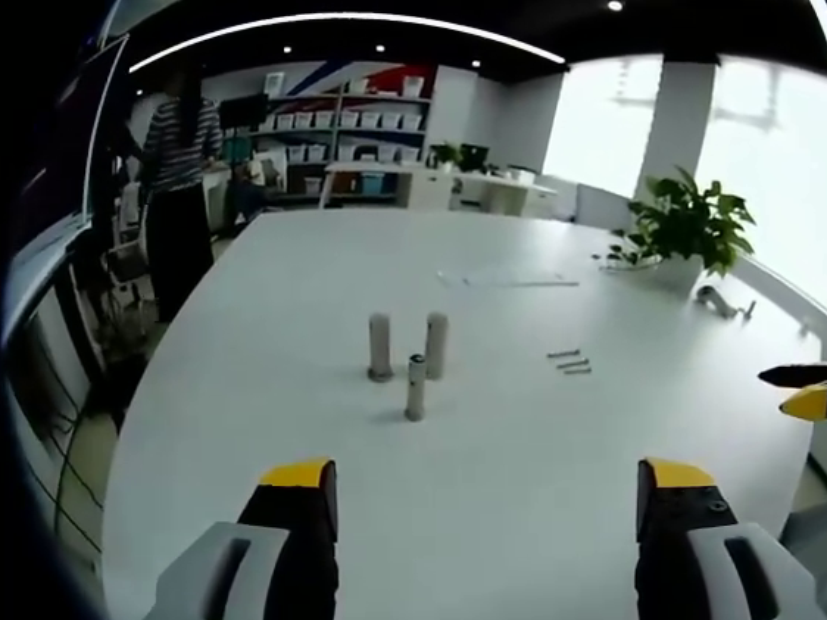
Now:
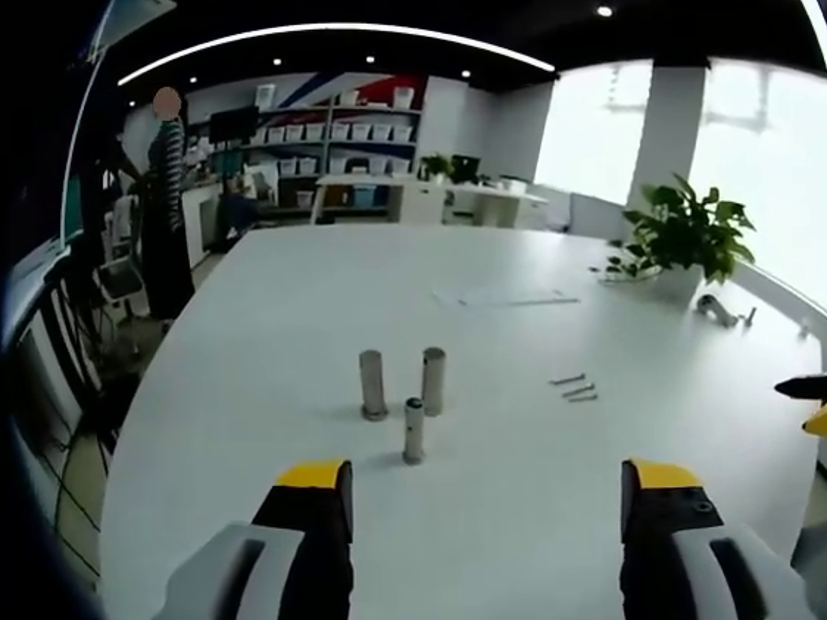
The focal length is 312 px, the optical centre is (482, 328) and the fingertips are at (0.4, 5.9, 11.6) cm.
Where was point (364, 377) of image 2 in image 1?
[372, 340]
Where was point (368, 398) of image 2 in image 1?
[375, 360]
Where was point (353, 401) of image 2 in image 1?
[361, 363]
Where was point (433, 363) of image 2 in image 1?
[436, 327]
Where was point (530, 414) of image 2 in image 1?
[527, 383]
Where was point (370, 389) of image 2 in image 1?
[377, 352]
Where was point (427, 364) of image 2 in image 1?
[431, 329]
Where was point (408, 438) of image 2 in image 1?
[410, 396]
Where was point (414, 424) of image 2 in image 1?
[416, 380]
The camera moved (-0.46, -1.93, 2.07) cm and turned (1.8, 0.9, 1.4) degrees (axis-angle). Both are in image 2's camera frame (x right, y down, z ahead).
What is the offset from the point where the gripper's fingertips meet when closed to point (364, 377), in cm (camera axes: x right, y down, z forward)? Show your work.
In image 1: (372, 340)
Lens distortion: too large to triangulate
Estimated depth ~ 24.7 cm
Right of the camera ~ -9.9 cm
Down from the camera ~ 4.2 cm
From the fingertips = (right, down, depth) - fingertips = (-9.9, 4.2, 24.7) - (0.4, 5.9, 11.6) = (-10.3, -1.7, 13.1) cm
Would closing now pinch that exact spot? no
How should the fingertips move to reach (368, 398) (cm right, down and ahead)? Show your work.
In image 1: (375, 360)
Lens distortion: too large to triangulate
Estimated depth ~ 25.8 cm
Right of the camera ~ -10.0 cm
Down from the camera ~ 6.2 cm
From the fingertips = (right, down, depth) - fingertips = (-10.0, 6.2, 25.8) - (0.4, 5.9, 11.6) = (-10.4, 0.3, 14.2) cm
Would closing now pinch that exact spot? no
